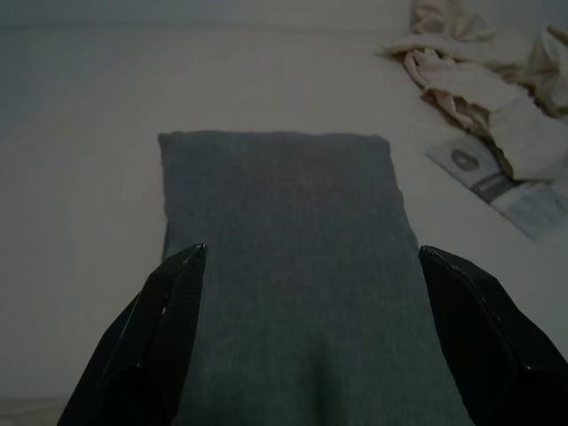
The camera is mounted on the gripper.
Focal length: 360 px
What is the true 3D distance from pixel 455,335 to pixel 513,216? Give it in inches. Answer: 20.6 in or so.
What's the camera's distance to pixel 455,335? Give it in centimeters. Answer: That's 8.8 cm.
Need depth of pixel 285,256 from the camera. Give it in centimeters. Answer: It's roughly 29.2 cm from the lens.
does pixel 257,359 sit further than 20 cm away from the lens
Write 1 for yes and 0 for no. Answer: 1
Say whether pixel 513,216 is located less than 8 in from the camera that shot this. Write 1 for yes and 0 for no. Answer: 0
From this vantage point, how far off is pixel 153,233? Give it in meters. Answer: Estimated at 0.429 m.
